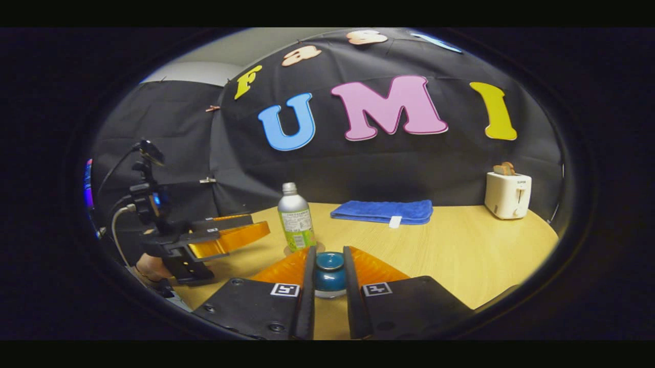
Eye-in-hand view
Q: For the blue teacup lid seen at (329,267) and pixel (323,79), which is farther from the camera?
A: pixel (323,79)
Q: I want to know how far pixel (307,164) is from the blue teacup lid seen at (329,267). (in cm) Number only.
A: 63.4
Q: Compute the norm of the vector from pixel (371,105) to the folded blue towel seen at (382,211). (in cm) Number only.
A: 42.2
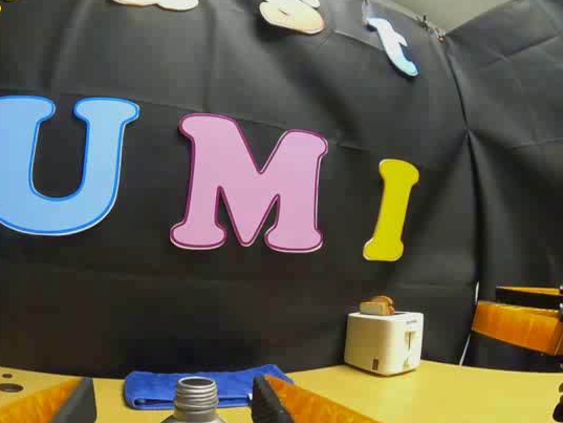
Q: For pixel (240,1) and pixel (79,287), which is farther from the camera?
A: pixel (240,1)
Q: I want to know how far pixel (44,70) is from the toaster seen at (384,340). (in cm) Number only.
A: 99.3
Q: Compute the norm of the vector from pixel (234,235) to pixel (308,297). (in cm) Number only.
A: 22.6
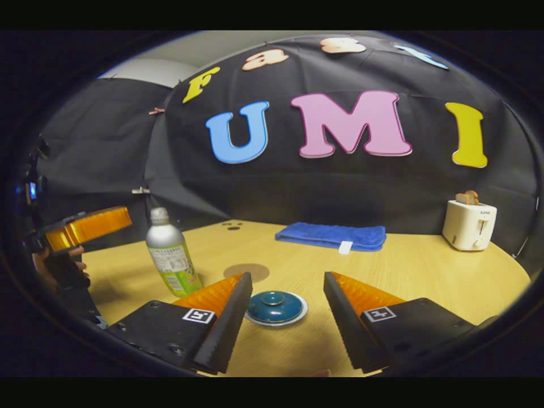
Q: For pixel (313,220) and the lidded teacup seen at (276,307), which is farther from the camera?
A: pixel (313,220)
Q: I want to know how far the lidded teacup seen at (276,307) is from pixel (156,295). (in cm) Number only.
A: 25.3
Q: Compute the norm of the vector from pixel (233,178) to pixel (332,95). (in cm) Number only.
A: 55.5
